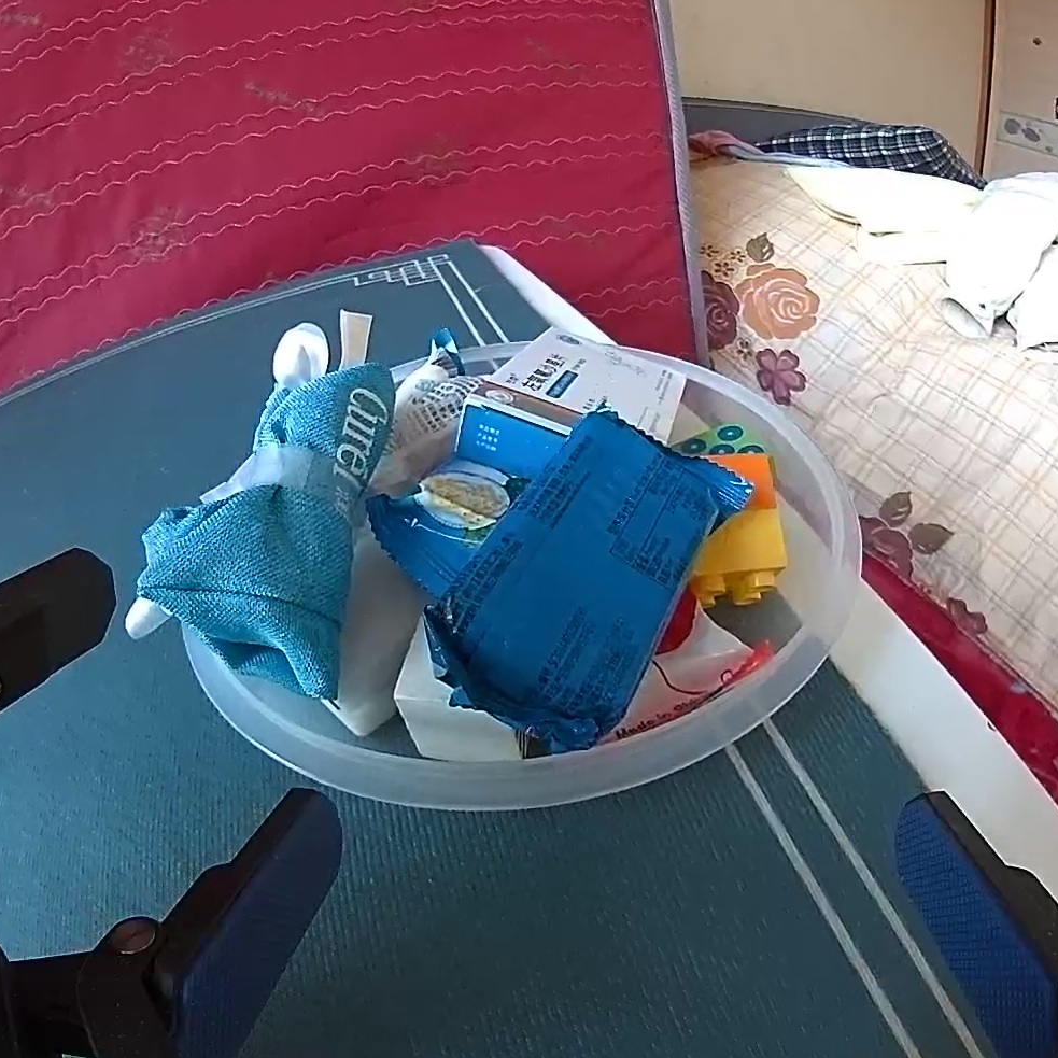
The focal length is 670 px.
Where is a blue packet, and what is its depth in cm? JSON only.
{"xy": [545, 635], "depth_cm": 14.2}
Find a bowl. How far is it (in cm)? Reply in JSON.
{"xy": [819, 519], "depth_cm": 21.9}
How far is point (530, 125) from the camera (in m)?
0.610
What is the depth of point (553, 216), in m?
0.670
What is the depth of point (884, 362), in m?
0.826
